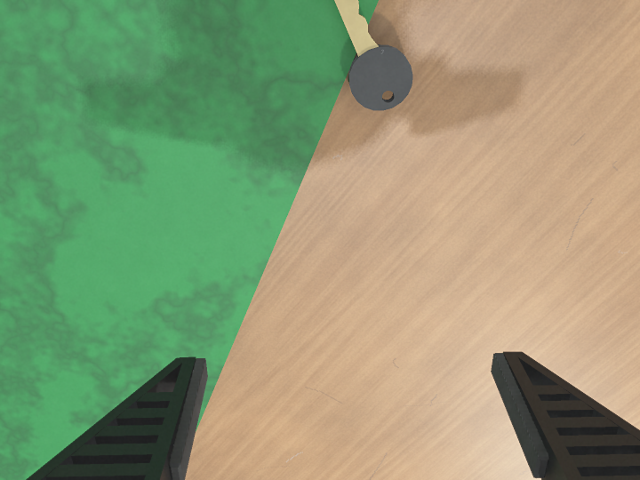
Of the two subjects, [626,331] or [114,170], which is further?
[626,331]

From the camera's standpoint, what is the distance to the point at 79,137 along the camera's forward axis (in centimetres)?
20.8

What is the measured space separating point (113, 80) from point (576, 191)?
169 mm

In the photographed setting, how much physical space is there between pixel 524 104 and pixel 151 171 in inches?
5.18

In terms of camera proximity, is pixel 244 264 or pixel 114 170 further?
pixel 244 264

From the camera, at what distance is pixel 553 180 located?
0.225m

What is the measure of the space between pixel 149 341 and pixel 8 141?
9.4 centimetres

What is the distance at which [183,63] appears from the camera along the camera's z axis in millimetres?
197

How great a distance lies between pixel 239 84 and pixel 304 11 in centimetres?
3.1

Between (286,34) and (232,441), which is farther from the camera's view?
(232,441)

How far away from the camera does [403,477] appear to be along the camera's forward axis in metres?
0.302

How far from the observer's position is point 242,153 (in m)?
0.213

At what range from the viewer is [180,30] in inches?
7.56

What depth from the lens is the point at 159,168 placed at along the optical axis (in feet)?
0.704

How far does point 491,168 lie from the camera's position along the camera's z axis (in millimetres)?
222

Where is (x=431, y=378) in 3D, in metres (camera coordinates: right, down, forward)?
(0.049, 0.061, 0.270)

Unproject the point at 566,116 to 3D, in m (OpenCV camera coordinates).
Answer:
(0.086, -0.043, 0.213)
